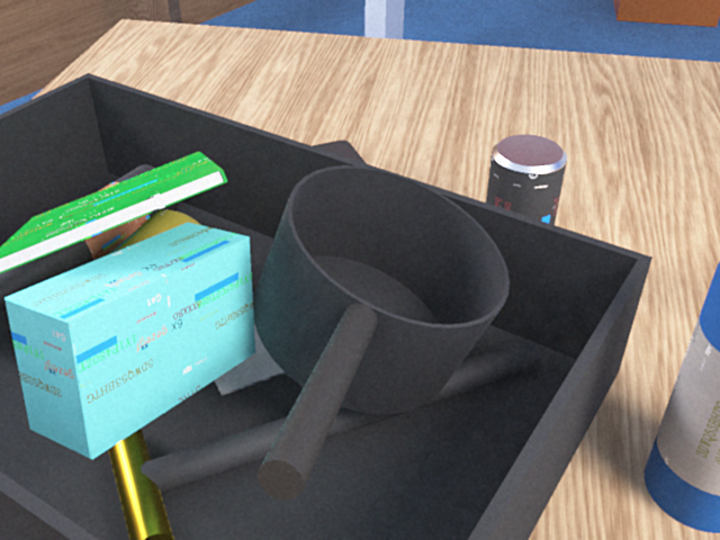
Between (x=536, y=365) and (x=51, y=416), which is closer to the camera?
(x=51, y=416)

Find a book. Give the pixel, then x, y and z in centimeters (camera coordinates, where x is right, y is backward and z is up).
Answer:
(106, 210), at (-17.2, -53.8, 4.0)

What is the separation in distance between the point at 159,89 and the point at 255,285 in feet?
1.511

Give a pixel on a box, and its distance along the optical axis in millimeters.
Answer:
(132, 334), 492 millimeters

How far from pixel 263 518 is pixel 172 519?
6.3cm

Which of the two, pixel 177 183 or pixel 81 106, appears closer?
pixel 177 183

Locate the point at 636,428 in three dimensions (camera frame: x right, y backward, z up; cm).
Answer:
(21.3, -62.6, -12.2)

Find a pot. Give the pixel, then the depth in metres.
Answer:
(388, 268), 0.687 metres

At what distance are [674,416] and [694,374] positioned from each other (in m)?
0.044

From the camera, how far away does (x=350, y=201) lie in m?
0.644

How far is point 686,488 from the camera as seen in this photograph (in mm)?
541

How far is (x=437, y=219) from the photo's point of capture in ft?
2.123

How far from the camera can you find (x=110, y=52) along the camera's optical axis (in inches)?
46.79

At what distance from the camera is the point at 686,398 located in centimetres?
51.5

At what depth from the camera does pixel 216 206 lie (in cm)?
83.7

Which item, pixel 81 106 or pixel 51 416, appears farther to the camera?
pixel 81 106

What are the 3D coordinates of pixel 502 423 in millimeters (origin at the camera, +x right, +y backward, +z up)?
(110, -624, -119)

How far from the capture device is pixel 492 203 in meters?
0.737

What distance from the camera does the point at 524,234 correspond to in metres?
0.641

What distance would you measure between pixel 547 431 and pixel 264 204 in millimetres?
415
